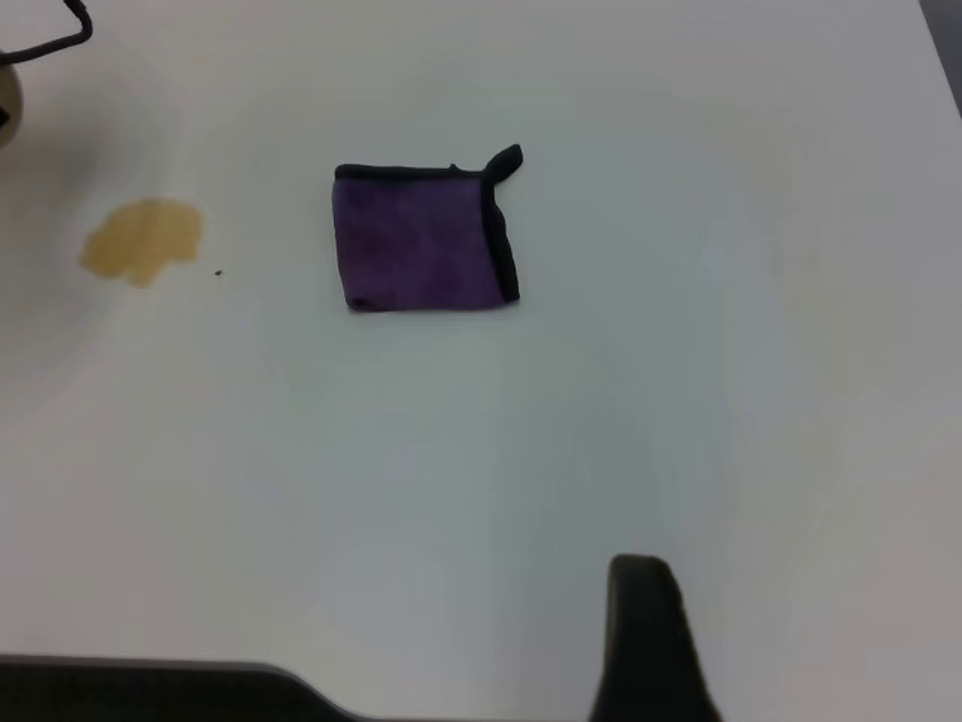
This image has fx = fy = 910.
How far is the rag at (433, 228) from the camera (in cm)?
59.4
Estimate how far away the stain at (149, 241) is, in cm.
63.1
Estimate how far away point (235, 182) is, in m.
0.635
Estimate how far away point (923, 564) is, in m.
0.496
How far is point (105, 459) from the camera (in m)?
0.522
